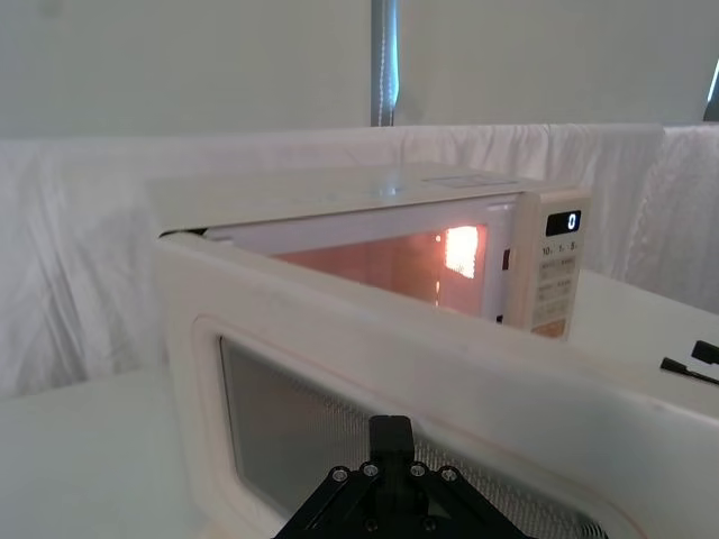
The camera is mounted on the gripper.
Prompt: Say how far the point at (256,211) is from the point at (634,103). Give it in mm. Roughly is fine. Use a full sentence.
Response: The estimated distance from the point at (634,103) to the point at (256,211) is 1370mm.

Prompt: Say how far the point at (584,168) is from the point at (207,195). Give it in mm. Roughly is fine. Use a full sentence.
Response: The segment joining the point at (584,168) and the point at (207,195) has a length of 854mm.

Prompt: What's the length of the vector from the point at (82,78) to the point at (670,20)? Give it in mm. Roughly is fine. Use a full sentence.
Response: distance from the point at (82,78) to the point at (670,20) is roughly 1484mm

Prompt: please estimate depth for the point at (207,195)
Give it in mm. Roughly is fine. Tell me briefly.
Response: The camera is separated from the point at (207,195) by 426mm.

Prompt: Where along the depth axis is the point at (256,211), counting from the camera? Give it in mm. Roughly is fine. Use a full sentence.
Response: The distance from the camera to the point at (256,211) is 361mm.

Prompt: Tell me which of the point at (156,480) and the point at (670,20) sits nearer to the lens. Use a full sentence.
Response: In the depth comparison of the point at (156,480) and the point at (670,20), the closer one is the point at (156,480).

